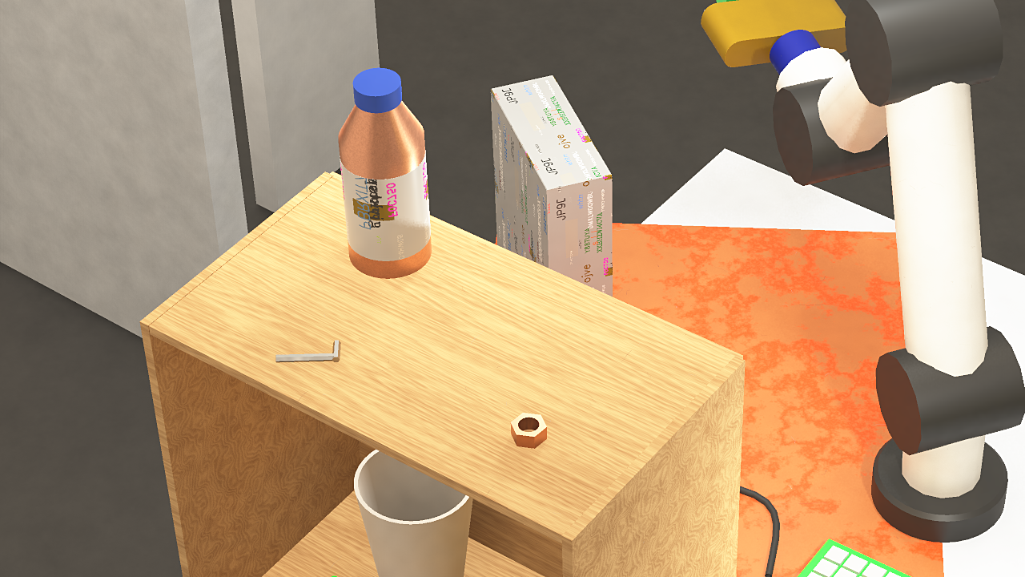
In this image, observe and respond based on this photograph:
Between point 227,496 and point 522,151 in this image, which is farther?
point 522,151

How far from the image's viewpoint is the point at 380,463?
70.58 inches

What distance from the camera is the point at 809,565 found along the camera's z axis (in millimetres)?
2222

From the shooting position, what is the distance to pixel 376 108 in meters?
1.56

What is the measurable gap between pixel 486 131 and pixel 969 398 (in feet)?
6.61

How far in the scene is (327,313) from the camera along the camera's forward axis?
63.36 inches

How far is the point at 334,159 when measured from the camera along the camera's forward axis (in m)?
4.01

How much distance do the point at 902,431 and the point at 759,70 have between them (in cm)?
206.3

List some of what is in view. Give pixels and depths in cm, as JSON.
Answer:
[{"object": "cup", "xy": [412, 501], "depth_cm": 182.3}, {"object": "box", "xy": [551, 184], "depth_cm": 232.6}]

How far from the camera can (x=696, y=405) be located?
153.4cm

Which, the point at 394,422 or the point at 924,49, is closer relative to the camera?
the point at 394,422

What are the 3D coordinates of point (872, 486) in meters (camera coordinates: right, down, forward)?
(0.328, 0.180, 2.290)

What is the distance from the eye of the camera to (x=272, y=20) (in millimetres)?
3739

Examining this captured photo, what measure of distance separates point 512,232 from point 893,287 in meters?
0.39

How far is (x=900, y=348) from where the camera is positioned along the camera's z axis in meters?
2.45

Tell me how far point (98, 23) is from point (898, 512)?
60.16 inches

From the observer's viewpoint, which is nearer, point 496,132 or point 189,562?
point 189,562

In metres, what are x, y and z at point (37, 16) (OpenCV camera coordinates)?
(-0.650, -0.372, 3.439)
